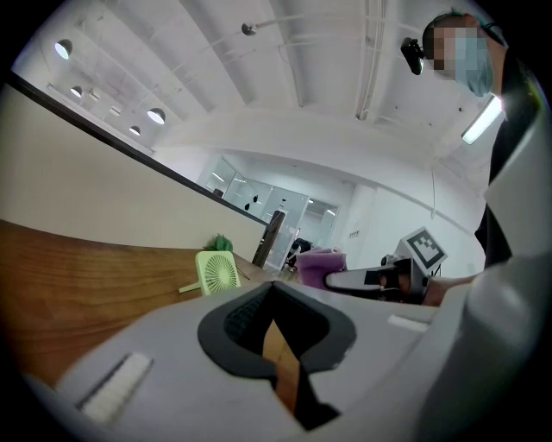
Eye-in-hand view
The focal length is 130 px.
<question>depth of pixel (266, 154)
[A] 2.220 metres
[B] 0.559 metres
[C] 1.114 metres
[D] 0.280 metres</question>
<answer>[A]</answer>
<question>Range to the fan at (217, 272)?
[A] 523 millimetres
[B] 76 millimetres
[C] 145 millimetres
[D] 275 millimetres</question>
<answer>[D]</answer>
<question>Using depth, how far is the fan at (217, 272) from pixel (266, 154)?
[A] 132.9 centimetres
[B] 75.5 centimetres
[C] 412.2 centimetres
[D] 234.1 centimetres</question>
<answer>[D]</answer>
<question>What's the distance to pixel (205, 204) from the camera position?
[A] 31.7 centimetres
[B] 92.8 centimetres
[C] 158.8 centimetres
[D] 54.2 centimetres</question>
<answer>[D]</answer>
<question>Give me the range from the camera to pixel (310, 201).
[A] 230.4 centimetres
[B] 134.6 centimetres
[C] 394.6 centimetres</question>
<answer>[C]</answer>
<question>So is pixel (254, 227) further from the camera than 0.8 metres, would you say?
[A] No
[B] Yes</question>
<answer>[B]</answer>
